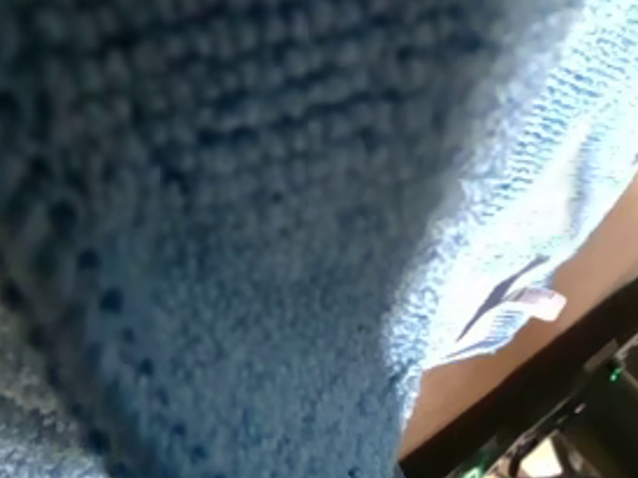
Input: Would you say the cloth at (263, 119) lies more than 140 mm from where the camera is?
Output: No
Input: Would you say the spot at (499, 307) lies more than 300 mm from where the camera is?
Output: No
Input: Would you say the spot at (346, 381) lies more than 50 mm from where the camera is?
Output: Yes
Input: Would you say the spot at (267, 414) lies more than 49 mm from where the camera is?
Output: Yes
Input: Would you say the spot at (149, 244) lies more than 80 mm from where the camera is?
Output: No
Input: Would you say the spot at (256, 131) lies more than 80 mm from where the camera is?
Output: No
